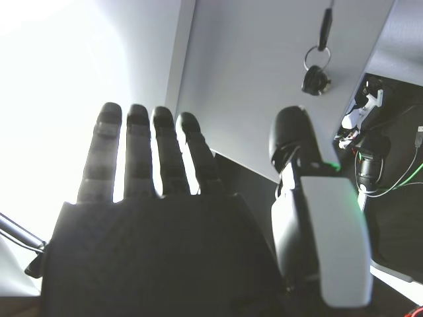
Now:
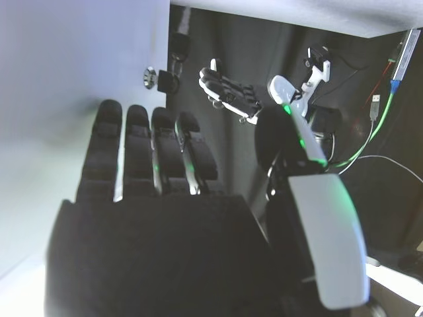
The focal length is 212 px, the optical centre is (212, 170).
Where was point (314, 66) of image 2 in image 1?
[369, 93]
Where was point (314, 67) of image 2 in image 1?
[369, 94]
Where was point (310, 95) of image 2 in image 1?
[364, 117]
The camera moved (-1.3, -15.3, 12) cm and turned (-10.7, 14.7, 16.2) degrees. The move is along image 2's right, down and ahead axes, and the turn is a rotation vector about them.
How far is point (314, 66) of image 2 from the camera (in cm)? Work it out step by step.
Match in image 1: (369, 93)
Lens distortion: too large to triangulate
Depth by eye ≈ 35.0 cm
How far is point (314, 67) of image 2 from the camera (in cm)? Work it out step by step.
Match in image 1: (369, 94)
Lens distortion: too large to triangulate
Depth by eye ≈ 35.1 cm
